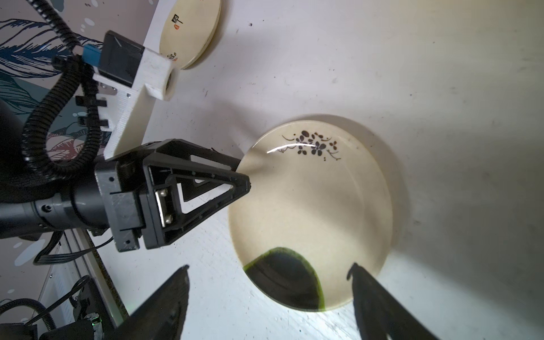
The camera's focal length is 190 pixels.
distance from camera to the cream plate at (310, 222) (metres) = 0.174
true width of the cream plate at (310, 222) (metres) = 0.149
